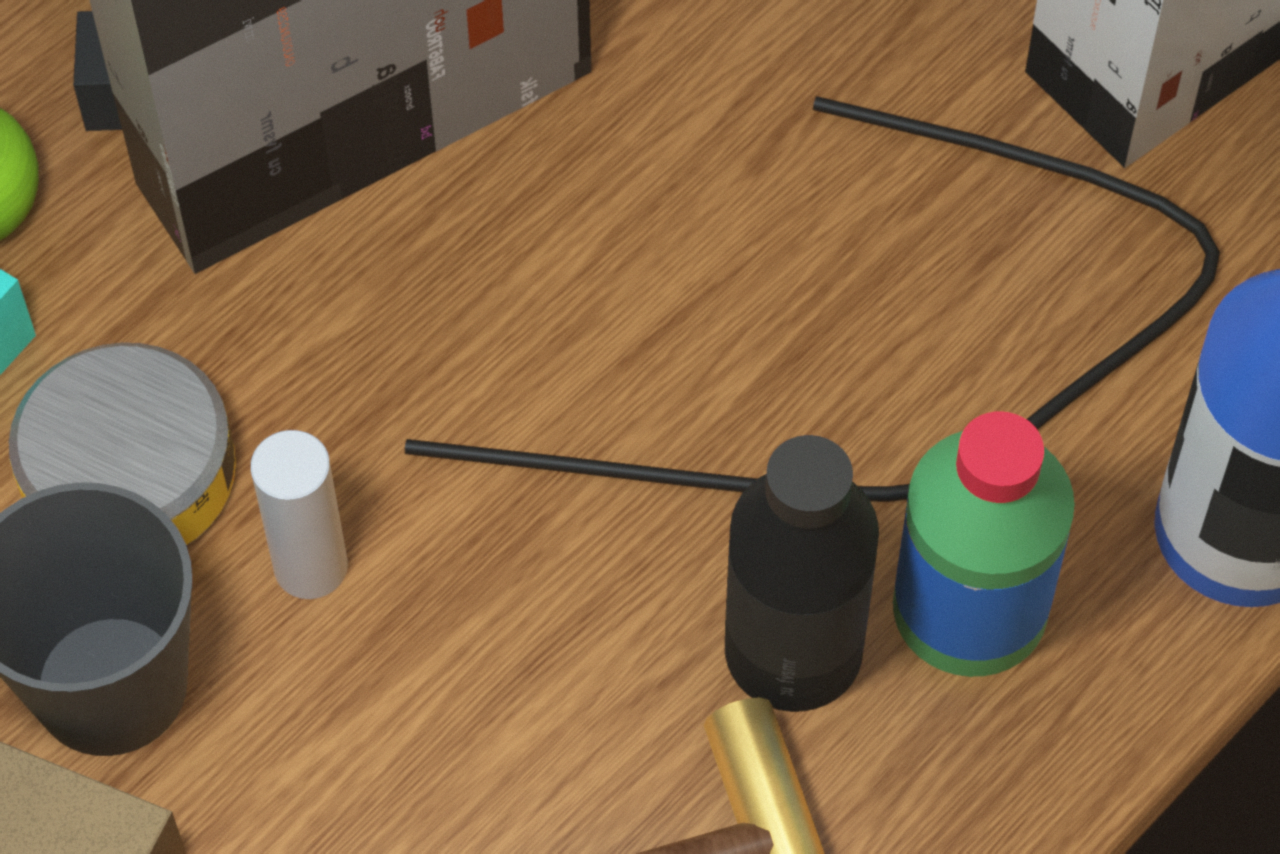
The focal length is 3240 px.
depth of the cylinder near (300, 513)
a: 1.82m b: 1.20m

b

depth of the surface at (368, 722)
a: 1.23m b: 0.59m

a

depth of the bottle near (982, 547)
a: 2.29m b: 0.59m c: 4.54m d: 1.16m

d

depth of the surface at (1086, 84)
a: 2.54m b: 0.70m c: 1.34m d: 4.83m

c

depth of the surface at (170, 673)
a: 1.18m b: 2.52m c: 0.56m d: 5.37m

a

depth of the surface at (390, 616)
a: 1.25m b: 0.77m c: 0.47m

a

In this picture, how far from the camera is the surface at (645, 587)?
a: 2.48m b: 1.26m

b

